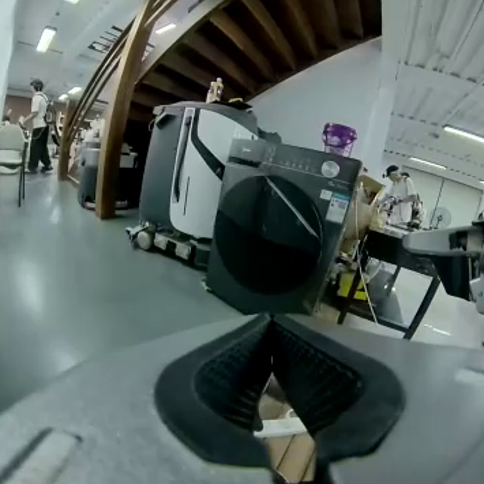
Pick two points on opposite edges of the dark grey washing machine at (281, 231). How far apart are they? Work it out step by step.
Real span ≈ 55.9 cm
Endpoints: (216, 218), (339, 244)
Span in the image = √((339 - 216)² + (244 - 218)²) = 126 px
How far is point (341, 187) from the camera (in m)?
0.739
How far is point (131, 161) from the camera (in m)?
1.878
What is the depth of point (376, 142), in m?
2.402
